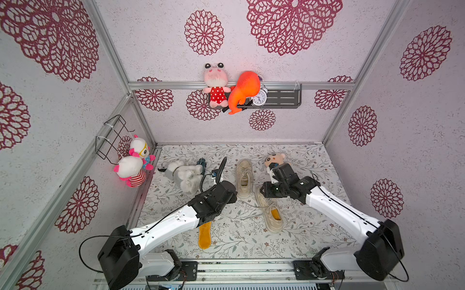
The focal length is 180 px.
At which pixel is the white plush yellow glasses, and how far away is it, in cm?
(139, 148), 95.5 cm
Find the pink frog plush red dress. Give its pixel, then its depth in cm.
(216, 77), 83.5 cm
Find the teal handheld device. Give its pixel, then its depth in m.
(201, 161), 1.023 m
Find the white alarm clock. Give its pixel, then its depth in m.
(260, 99), 0.919 m
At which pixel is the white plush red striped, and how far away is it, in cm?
(128, 169), 86.7 cm
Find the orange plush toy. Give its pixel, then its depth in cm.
(247, 85), 84.3 cm
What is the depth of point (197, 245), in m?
0.82
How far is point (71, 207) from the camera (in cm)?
63.6
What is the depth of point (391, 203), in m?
0.77
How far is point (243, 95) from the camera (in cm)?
86.6
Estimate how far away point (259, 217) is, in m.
0.91
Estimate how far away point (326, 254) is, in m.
0.64
